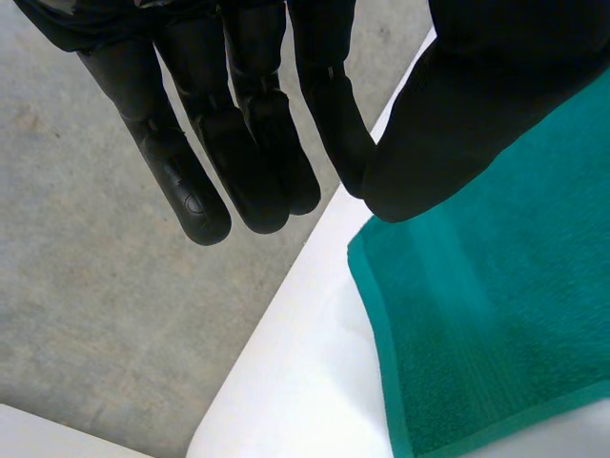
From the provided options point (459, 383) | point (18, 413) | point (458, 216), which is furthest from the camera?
point (18, 413)

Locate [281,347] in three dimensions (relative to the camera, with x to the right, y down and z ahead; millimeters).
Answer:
(-31, 147, 476)

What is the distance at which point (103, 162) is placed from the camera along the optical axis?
50.6cm

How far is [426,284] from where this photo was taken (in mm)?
308

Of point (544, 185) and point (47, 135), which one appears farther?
point (47, 135)

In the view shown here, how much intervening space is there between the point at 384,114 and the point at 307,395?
477 mm

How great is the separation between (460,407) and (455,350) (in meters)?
0.038

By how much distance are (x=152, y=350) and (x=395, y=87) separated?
594 mm

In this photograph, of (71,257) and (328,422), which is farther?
(71,257)

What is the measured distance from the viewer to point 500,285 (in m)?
0.250

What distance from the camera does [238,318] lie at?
1.909 ft

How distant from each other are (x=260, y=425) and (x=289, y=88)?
486 mm

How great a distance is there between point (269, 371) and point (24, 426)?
298mm

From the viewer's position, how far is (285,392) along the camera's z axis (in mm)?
409

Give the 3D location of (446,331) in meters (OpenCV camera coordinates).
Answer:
(0.100, 0.071, 0.266)

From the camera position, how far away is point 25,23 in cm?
47.0

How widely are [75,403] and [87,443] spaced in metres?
0.056

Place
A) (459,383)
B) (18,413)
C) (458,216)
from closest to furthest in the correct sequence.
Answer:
(459,383)
(458,216)
(18,413)

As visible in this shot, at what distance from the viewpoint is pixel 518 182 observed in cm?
28.2

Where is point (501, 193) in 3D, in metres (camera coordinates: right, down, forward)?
(0.153, -0.030, 0.291)

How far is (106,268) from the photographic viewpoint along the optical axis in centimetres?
51.2

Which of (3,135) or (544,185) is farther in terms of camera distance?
(3,135)

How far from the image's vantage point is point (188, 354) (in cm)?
55.5
